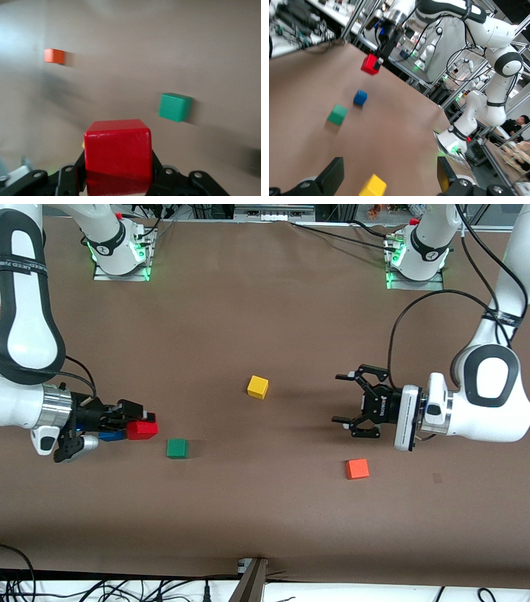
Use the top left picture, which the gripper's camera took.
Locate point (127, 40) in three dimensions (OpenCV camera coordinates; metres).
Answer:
(-0.012, -0.157, 0.426)

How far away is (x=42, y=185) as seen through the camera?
0.348ft

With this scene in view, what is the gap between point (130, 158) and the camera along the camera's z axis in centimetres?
12.3

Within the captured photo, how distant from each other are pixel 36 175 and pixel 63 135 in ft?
1.938

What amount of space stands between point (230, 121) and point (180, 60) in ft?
0.520

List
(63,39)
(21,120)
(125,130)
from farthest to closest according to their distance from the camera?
(21,120), (63,39), (125,130)

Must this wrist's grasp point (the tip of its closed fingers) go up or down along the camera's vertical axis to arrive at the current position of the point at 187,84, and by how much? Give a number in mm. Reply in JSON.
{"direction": "up", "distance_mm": 91}

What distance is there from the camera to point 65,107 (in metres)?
0.627

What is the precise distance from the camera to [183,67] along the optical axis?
13.49 inches

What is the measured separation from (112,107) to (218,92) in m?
0.287

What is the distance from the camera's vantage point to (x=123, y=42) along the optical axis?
434mm

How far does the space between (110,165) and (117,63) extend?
14.36 inches

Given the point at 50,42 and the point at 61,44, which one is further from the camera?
the point at 50,42

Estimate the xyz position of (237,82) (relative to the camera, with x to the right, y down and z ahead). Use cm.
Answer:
(19.5, -2.9, 28.7)

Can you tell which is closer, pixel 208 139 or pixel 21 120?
pixel 208 139

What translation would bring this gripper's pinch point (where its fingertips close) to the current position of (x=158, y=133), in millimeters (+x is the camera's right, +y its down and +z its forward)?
(78, 27, 227)

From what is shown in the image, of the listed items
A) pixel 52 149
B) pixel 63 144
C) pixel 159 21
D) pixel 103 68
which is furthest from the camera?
pixel 52 149

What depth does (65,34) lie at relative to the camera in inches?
23.46

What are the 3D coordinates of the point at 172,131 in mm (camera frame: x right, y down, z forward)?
(95, 76, 370)

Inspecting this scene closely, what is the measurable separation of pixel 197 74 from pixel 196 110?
7.6 cm

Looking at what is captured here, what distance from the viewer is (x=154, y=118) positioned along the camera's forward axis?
39.4 cm

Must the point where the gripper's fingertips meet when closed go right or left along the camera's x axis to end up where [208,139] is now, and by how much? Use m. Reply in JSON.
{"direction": "right", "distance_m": 0.169}

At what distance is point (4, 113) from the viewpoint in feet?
3.559

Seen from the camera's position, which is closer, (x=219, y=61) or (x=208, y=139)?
(x=219, y=61)

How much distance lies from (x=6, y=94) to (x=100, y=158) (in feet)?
3.960

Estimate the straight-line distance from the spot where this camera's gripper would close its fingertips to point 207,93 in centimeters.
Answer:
23.7

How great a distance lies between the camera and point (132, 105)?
1.414 ft
